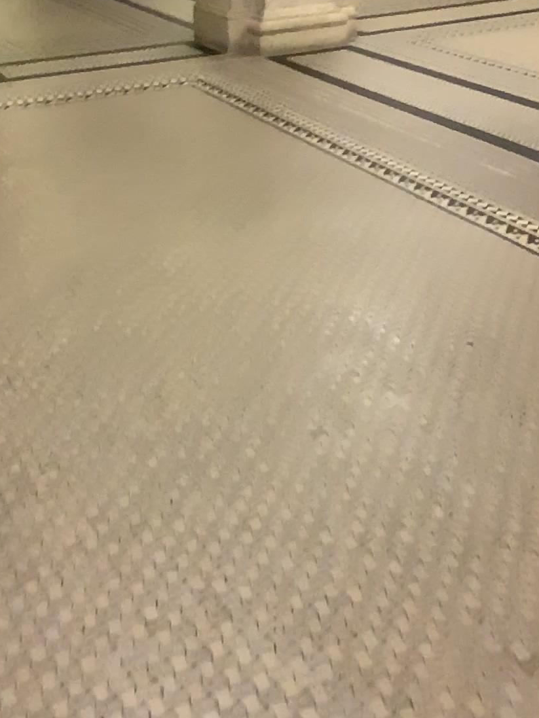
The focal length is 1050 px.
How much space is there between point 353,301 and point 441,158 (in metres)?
1.62

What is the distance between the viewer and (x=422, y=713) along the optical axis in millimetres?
1914

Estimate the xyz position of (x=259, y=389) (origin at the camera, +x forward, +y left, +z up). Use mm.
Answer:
(2973, 27, -86)

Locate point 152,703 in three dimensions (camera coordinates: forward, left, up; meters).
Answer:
(1.95, 0.22, -0.63)

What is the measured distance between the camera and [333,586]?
2226 millimetres

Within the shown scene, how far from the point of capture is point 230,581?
225 centimetres

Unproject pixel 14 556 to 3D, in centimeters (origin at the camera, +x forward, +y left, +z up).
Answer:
(235, 57, -44)

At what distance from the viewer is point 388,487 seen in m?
2.54

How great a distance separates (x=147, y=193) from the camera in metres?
4.55

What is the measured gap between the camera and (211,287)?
3.63m

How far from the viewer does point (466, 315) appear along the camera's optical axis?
11.1ft

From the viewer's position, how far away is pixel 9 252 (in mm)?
3974

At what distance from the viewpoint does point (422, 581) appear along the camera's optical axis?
2.24 m
